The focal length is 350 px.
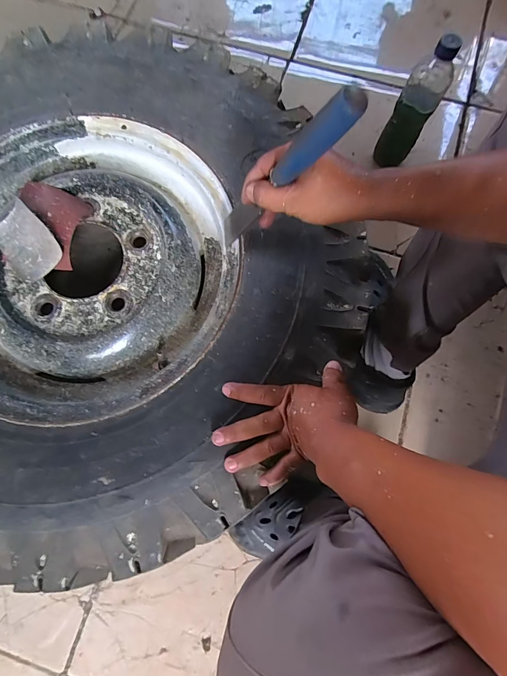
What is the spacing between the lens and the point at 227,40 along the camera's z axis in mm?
788

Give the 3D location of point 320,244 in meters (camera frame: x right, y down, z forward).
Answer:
(0.086, -0.121, 0.446)

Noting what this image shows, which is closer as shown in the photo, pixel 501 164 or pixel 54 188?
pixel 501 164

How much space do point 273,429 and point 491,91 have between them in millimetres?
938

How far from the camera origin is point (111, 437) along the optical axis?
0.389 m

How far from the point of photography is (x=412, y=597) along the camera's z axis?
18.0 centimetres

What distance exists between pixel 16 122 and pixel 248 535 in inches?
27.02

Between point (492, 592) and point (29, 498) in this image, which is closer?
point (492, 592)

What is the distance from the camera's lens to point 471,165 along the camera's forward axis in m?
0.279

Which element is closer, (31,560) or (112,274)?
(31,560)

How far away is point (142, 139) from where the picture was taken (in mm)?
513

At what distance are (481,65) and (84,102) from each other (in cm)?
88.0

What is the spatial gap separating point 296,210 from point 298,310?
12.7cm

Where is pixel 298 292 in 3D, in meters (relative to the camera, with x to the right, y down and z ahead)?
(0.055, -0.056, 0.423)

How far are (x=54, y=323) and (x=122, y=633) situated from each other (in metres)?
0.466

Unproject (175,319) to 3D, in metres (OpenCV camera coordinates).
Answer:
(-0.109, -0.026, 0.478)

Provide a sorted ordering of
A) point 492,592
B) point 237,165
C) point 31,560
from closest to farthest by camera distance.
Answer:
point 492,592 < point 31,560 < point 237,165

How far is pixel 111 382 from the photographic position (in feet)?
1.537

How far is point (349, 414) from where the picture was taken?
32.9 centimetres

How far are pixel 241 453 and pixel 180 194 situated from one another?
395 mm

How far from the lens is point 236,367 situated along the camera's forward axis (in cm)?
40.7

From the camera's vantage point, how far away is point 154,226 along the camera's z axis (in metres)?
0.497

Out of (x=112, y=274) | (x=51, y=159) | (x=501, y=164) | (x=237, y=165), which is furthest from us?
(x=112, y=274)
